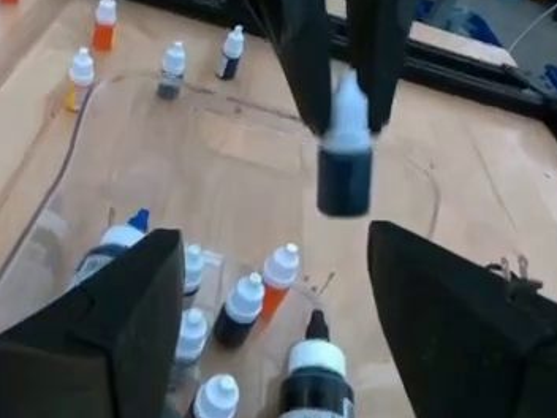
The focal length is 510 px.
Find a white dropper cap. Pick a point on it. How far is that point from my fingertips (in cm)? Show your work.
Where the fingertips would meet: pixel (277, 243), depth ≈ 10.9 cm
White dropper cap: pixel (217, 398), depth ≈ 21.1 cm
Forward = object depth - fingertip depth = 21.1 - 10.9 = 10.2 cm
Right of the fingertips ≈ -1.5 cm
Down from the fingertips ≈ 8.2 cm
Straight-line distance = √(forward² + right² + down²) = √(10.2² + (-1.5)² + 8.2²) = 13.2 cm
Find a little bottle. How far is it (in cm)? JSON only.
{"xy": [79, 72], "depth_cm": 35.3}
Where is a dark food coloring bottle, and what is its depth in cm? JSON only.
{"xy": [242, 307], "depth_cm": 24.5}
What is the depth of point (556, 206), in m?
0.449
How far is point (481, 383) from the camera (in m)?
0.067
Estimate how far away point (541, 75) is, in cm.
263.8
